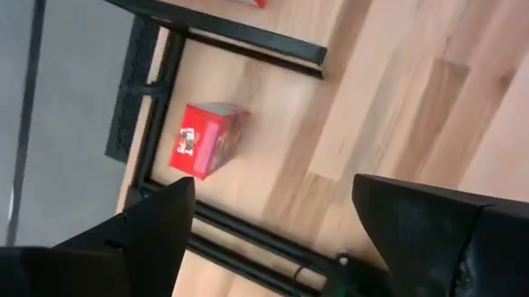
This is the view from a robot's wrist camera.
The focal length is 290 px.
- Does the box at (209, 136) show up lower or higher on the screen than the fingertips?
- higher
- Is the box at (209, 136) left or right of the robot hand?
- left
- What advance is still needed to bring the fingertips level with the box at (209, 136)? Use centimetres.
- ~18.7 cm
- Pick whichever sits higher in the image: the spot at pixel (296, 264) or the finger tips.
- the finger tips
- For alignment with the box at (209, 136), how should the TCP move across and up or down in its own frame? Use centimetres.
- left by 4.9 cm; down by 4.5 cm
